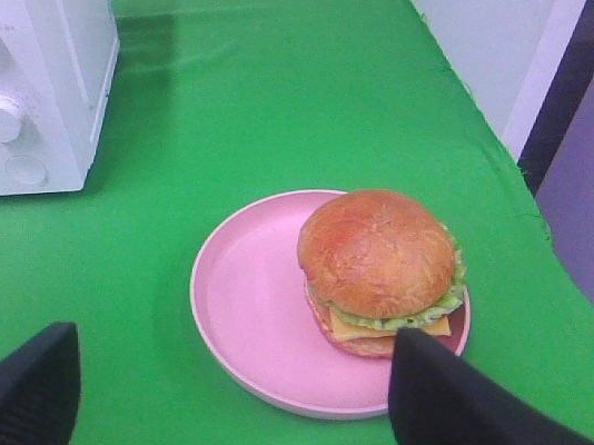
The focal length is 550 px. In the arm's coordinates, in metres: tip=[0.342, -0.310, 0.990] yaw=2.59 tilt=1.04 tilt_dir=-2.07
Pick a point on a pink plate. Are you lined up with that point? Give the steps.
Pink plate: pixel (251, 312)
Where the gripper would land if it went straight down: below the image
Gap right in the image ≈ -0.005 m
Gap up in the image ≈ 0.163 m
Image right, in the arm's axes = (cos(yaw), sin(yaw)) = (cos(2.59), sin(2.59)) = (-0.852, 0.524)
Image up, in the arm's axes = (-sin(yaw), cos(yaw)) = (-0.524, -0.852)
Move = gap right × image right + gap up × image up = -0.005 × (-0.852, 0.524) + 0.163 × (-0.524, -0.852) = (-0.081, -0.141) m
New position = tip + move = (0.342, -0.310) + (-0.081, -0.141) = (0.261, -0.451) m
Length of the move = √((-0.081)² + (-0.141)²) = 0.163 m
Lined up (within 0.02 m)? 0.163 ≥ 0.02, so no
